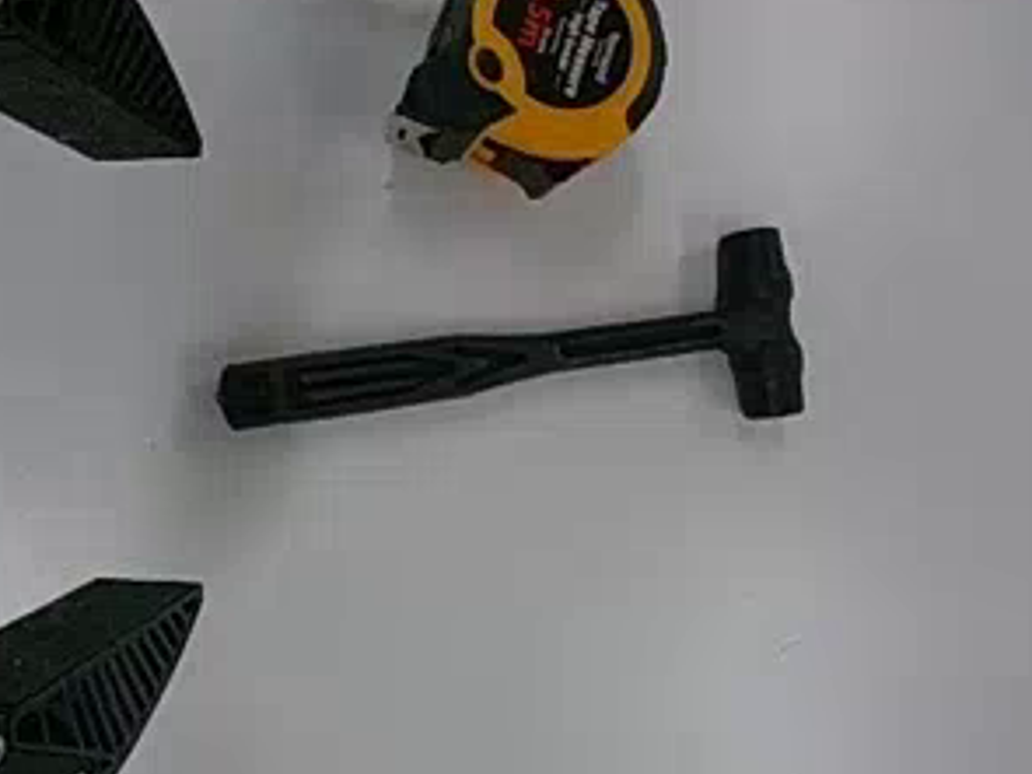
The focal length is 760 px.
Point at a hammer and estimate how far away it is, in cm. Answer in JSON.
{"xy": [320, 387], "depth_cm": 23.5}
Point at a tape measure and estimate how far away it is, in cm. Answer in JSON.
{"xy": [533, 82], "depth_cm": 23.0}
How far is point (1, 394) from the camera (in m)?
0.222
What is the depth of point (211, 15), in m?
0.244
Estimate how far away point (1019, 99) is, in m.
0.346
